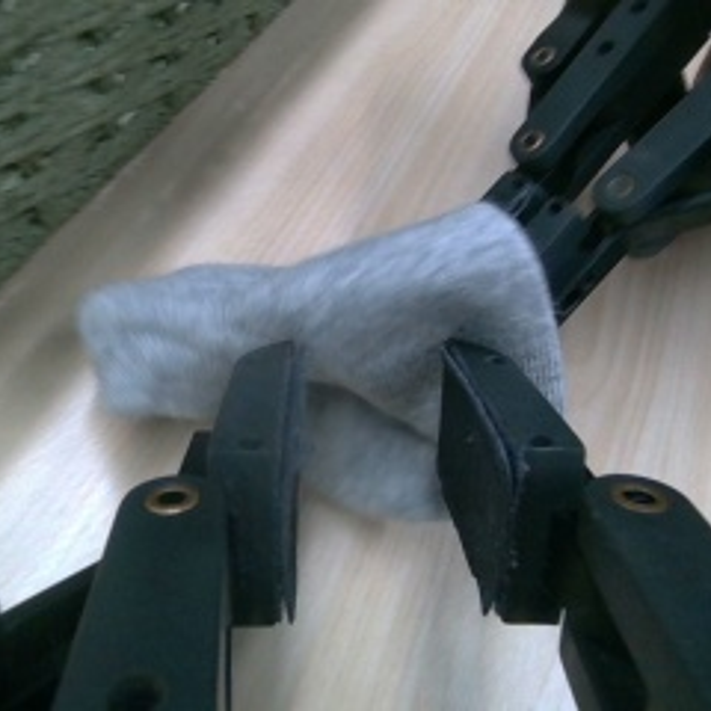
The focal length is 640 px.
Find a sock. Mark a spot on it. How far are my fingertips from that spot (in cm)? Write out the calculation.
Where the fingertips would meet: at (367, 392), depth: about 11.2 cm
Sock: at (348, 312), depth: about 8.9 cm
Forward = object depth - fingertip depth = 8.9 - 11.2 = -2.3 cm
Right of the fingertips: about -0.5 cm
Down from the fingertips: about -1.2 cm
Total distance = sqrt(forward^2 + right^2 + down^2) = sqrt((-2.3)^2 + (-0.5)^2 + (-1.2)^2) = 2.6 cm
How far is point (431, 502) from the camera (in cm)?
9.8
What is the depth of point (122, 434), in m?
0.129
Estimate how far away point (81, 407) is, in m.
0.130
